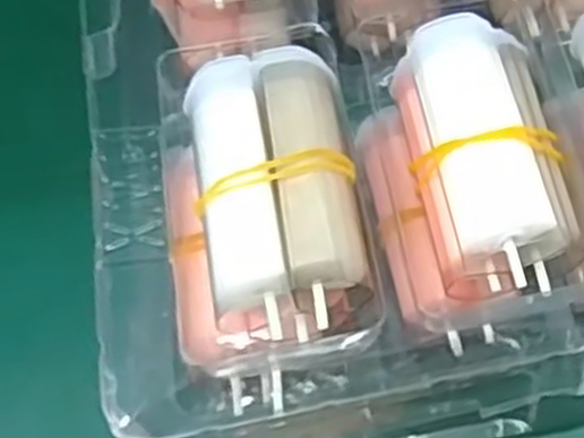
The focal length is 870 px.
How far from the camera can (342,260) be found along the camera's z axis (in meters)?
0.20

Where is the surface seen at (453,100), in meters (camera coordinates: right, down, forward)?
(0.041, -0.030, 0.214)

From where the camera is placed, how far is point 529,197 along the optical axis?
198mm

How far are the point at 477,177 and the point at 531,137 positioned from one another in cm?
1.6

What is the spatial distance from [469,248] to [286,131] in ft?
0.17

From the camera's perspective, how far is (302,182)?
0.20 meters

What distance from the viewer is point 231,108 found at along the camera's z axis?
0.22 m

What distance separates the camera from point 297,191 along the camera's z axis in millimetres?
201

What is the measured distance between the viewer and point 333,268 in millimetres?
197

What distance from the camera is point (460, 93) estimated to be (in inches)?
8.41

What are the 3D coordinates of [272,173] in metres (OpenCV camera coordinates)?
(-0.004, -0.011, 0.205)

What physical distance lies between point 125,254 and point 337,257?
1.90 inches

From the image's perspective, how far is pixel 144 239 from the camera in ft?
0.69

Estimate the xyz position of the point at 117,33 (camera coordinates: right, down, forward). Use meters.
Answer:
(-0.045, -0.049, 0.237)

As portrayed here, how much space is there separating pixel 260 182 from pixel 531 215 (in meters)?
0.06

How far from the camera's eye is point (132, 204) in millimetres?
214
